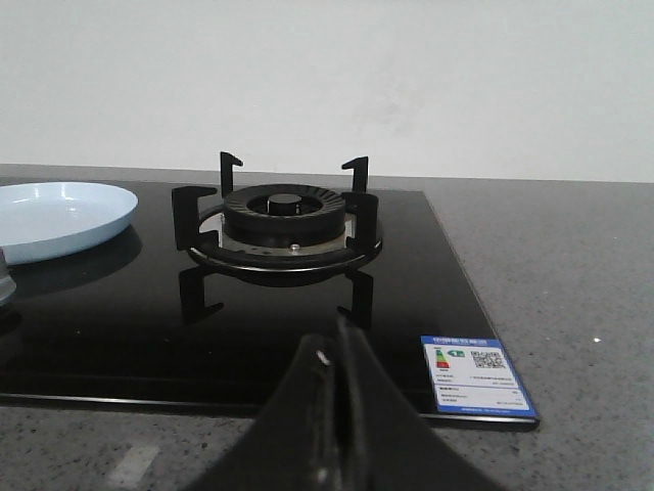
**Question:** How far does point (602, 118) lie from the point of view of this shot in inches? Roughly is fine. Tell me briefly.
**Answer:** Point (602, 118) sits 27in from the camera.

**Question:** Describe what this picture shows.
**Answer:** A black glass gas cooktop sits on a speckled grey countertop against a plain pale wall, with a pale dish at the left and a dark, blurry gripper in the foreground.

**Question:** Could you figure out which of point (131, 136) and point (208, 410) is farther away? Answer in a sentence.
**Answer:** When point (131, 136) and point (208, 410) are compared by camera distance, the farther is point (131, 136).

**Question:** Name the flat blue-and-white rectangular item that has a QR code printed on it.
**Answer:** It is an energy label.

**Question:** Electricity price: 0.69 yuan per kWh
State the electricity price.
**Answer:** The electricity price is 0.69 yuan per kWh.

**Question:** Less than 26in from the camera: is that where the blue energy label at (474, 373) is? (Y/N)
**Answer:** Y.

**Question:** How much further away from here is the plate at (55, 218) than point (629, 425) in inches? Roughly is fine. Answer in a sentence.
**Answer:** Along the optical axis, the plate at (55, 218) lies beyond point (629, 425) by 9in.

